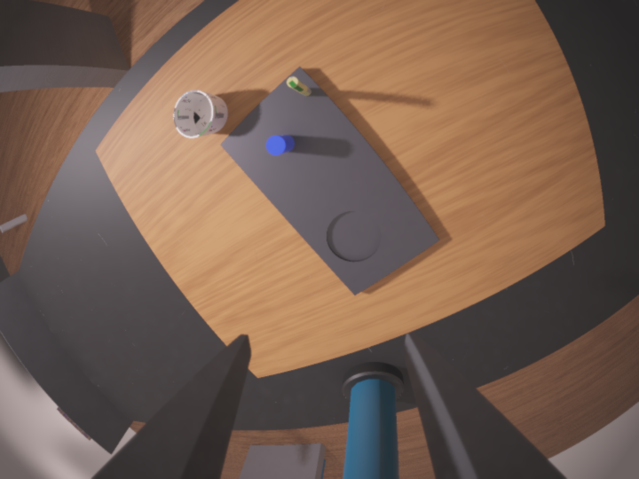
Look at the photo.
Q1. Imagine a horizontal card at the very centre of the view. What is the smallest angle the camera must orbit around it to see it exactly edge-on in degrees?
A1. 66

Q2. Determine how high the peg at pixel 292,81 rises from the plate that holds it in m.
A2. 0.055

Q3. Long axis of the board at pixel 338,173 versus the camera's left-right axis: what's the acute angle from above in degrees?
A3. 49

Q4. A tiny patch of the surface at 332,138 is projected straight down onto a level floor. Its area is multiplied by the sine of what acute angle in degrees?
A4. 90

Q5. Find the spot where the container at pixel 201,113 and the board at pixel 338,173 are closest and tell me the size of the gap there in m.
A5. 0.013

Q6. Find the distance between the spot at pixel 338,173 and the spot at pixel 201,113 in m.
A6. 0.156

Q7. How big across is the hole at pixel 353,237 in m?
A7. 0.054

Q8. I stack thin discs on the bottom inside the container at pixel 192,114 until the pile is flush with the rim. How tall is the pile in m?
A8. 0.031

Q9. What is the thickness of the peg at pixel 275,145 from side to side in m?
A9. 0.016

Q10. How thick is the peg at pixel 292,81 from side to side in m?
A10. 0.008

